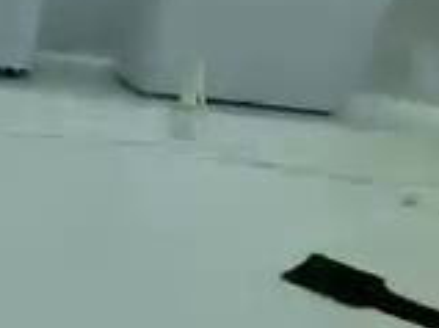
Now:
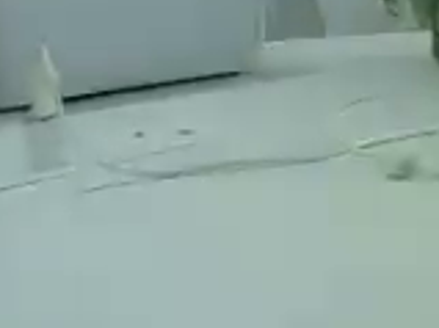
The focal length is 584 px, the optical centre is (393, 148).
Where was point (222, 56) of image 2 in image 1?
[322, 96]
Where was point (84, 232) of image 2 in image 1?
[204, 180]
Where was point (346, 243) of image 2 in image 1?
[356, 224]
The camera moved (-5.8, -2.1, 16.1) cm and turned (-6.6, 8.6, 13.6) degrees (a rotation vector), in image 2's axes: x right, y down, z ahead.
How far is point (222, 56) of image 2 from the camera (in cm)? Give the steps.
In image 1: (322, 96)
Lens distortion: too large to triangulate
Estimated depth: about 65.4 cm
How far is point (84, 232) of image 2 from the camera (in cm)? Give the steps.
In image 1: (204, 180)
Lens distortion: too large to triangulate
Estimated depth: about 23.3 cm
